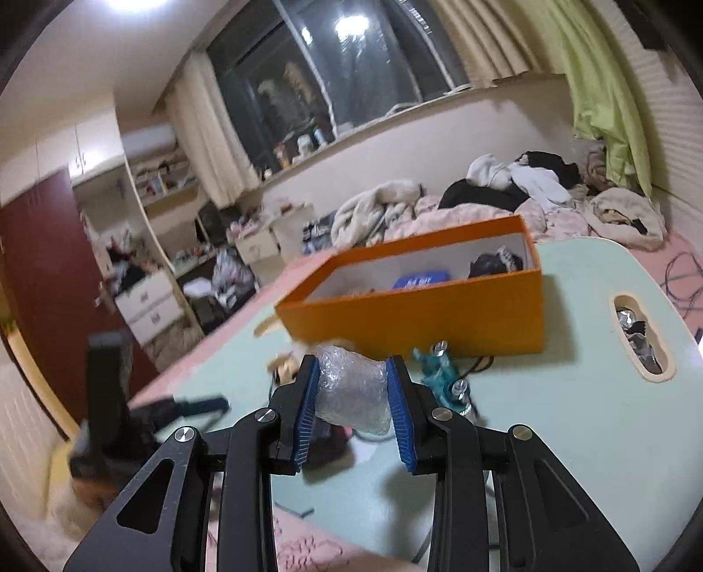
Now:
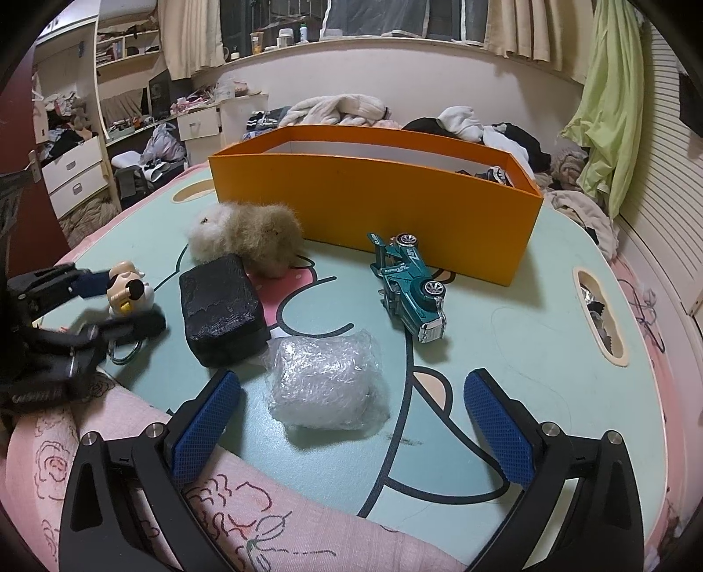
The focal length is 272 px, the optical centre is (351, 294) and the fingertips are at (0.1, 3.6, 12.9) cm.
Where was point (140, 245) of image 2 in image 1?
[230, 380]
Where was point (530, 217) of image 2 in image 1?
[535, 291]
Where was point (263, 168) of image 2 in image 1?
[319, 312]
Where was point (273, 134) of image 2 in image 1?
[323, 267]
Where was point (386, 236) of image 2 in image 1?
[426, 347]
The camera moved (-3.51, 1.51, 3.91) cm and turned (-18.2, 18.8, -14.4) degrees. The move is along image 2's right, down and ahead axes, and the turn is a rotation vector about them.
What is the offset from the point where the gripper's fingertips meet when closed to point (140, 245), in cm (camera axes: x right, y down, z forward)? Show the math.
Same point in image 1: (230, 380)
Lens distortion: too large to triangulate
Depth by eye ≈ 20.9 cm
Right of the camera ≈ -21.2 cm
Down from the camera ≈ -4.9 cm
Offset = (right, down, depth) - fingertips = (-21.2, -4.9, 20.9) - (0.1, 3.6, 12.9) = (-21.3, -8.5, 8.0) cm
Between the fingers? no
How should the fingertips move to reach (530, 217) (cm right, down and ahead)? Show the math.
Same point in image 1: (535, 291)
Lens distortion: too large to triangulate
Depth by eye ≈ 11.7 cm
Right of the camera ≈ 9.5 cm
Down from the camera ≈ -4.1 cm
Offset = (right, down, depth) - fingertips = (9.5, -4.1, 11.7) - (0.1, 3.6, 12.9) = (9.4, -7.7, -1.2) cm
Between the fingers? no
